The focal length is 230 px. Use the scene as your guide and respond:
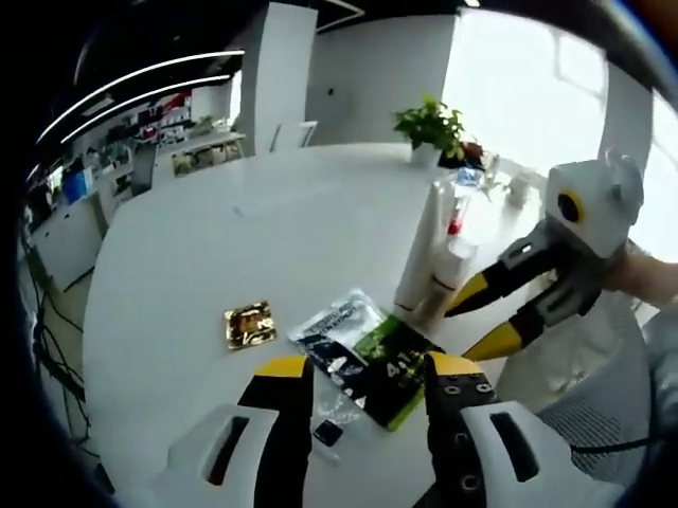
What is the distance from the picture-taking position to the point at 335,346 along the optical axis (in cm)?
23.8

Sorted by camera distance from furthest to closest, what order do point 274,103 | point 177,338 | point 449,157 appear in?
point 274,103 → point 449,157 → point 177,338

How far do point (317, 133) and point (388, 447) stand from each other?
132.99 inches

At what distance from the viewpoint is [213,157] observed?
9.619 feet

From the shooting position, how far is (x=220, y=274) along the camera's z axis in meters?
0.304

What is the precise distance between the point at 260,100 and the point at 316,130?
1074 mm

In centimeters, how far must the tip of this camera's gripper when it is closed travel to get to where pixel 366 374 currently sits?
11.4

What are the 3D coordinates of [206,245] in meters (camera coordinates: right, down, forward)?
(-0.298, -0.030, 0.357)

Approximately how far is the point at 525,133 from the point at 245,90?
3019 millimetres

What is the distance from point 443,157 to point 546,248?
3.487 feet

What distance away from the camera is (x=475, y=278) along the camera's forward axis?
176 mm

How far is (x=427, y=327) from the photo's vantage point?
0.870 ft

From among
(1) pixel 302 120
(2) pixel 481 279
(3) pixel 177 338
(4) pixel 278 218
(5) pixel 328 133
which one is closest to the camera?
(2) pixel 481 279

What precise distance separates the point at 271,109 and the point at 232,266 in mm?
2544

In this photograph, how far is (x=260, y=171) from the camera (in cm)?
71.5

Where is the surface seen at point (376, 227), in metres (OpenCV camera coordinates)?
(0.032, -0.070, 0.462)

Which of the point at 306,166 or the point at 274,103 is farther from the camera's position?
the point at 274,103

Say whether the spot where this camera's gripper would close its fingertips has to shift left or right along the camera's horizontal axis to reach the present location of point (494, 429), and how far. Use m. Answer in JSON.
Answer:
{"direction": "right", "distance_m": 0.046}

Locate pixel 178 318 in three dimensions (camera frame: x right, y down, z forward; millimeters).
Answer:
(-253, 80, 227)

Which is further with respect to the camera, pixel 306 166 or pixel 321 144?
pixel 321 144

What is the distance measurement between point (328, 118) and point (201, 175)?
97.36 inches

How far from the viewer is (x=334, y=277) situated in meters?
0.330

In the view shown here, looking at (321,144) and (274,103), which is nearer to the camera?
(274,103)

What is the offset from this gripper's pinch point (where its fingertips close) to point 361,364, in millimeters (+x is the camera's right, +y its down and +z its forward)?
(3, 61, 99)

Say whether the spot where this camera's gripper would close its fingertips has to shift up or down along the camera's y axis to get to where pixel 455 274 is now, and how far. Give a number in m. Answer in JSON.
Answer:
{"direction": "up", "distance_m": 0.037}

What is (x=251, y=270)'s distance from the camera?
1.054ft

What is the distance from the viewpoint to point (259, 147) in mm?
2183
